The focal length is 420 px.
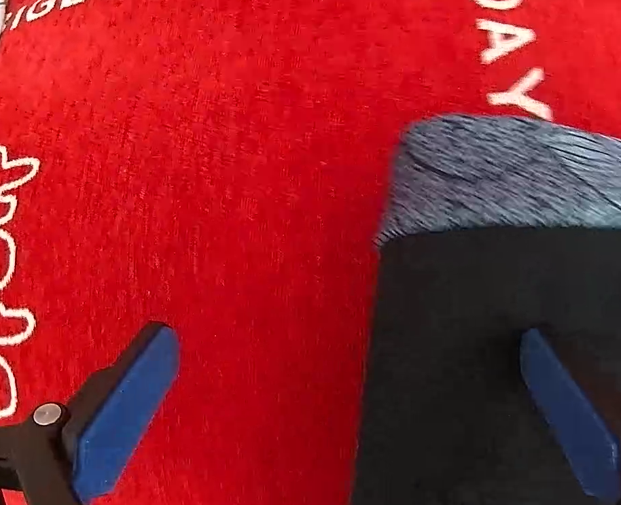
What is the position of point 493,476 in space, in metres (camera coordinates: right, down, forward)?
(0.050, 0.066, 0.100)

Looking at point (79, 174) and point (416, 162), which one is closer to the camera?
point (416, 162)

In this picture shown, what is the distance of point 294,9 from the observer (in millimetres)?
213

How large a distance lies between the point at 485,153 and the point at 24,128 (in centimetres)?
26.2

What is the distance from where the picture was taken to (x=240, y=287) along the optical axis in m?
0.195

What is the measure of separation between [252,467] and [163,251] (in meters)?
0.115

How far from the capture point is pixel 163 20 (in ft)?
0.715

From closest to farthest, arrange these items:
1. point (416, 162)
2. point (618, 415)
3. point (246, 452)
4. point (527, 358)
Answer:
point (618, 415)
point (527, 358)
point (416, 162)
point (246, 452)

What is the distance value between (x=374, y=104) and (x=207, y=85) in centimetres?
9.0

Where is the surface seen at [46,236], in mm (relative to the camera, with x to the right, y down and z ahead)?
(-151, -5, 206)

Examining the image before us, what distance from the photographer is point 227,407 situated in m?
0.190

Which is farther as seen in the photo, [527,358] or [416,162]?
[416,162]

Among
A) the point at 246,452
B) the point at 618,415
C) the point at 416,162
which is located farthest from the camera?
the point at 246,452

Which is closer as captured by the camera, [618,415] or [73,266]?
[618,415]

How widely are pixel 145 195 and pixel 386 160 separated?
0.407 ft

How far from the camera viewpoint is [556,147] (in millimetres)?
112

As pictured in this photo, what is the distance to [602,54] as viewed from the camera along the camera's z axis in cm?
18.7

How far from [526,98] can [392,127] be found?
2.96 inches

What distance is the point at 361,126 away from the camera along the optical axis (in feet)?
0.652

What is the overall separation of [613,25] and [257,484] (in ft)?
1.119

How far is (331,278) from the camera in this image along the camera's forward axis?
19.1 cm

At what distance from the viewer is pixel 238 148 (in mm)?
203

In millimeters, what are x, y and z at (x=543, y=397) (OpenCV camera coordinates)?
(58, 39, 91)
